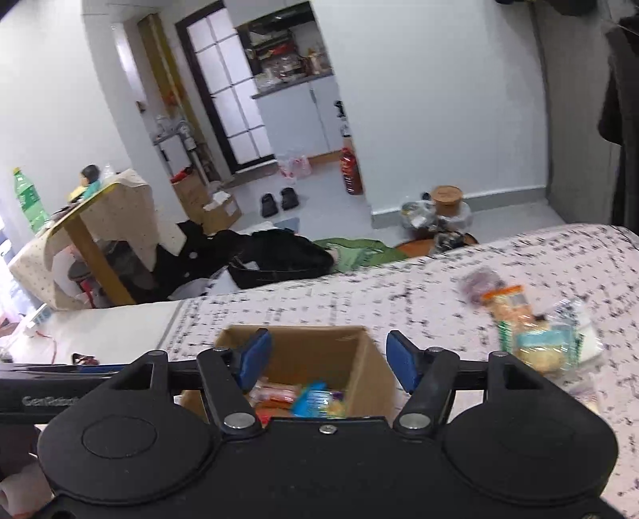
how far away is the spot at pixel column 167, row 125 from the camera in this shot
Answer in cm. 249.1 centimetres.
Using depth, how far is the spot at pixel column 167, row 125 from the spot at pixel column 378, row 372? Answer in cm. Estimated: 319.3 centimetres.
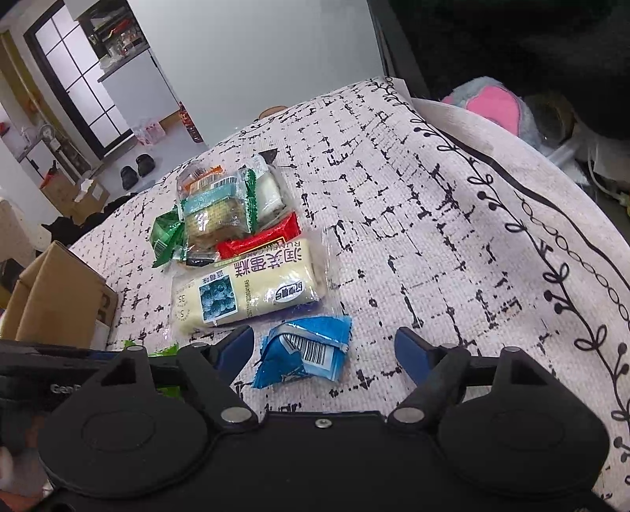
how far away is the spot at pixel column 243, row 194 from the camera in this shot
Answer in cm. 22.0 centimetres.
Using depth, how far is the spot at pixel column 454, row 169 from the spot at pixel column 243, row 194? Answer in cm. Estimated: 15.6 centimetres.
